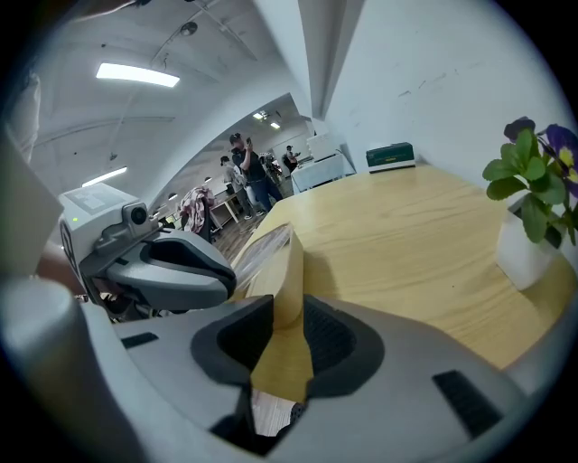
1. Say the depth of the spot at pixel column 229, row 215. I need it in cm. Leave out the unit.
432.8
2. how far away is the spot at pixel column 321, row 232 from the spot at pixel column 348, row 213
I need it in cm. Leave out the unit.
7.7
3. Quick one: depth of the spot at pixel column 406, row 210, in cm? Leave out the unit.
20.2
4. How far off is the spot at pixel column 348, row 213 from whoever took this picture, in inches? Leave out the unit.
11.2
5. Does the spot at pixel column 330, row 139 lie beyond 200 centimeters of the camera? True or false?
false
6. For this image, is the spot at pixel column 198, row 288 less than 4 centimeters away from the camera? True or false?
false
